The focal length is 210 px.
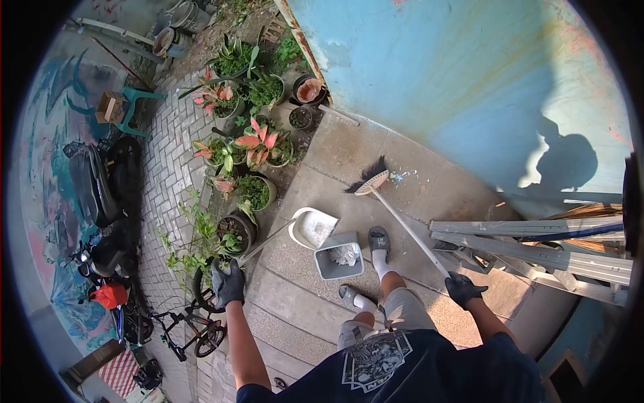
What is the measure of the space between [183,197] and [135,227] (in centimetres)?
106.4

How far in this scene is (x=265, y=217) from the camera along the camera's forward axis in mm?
1463

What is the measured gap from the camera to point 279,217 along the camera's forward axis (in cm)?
135.4

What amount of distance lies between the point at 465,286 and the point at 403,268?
78.8cm

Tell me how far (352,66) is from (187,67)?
2003 mm

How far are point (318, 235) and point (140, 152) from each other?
2.31 meters

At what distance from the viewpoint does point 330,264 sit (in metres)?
1.17

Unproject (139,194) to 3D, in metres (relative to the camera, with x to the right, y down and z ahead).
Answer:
(-2.175, -0.110, 1.704)

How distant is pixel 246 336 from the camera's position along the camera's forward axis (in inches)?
16.96

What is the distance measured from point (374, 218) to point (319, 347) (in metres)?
1.21

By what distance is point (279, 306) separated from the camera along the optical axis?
1435 mm

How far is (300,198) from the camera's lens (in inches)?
50.99

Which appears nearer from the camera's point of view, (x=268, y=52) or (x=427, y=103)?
(x=427, y=103)

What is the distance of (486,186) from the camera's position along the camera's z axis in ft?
3.31

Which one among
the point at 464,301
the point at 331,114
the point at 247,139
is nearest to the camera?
the point at 464,301

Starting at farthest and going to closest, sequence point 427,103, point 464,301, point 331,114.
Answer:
1. point 331,114
2. point 427,103
3. point 464,301

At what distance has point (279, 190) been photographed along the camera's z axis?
1445mm

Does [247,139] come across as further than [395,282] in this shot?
Yes

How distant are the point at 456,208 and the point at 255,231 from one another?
4.551ft

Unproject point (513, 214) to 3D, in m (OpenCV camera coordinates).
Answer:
(1.457, 0.079, 1.073)

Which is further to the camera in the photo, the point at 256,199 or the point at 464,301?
the point at 256,199

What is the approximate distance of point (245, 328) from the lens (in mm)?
451

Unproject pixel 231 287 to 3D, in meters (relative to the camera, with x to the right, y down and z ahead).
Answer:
(-0.262, 0.237, 0.510)
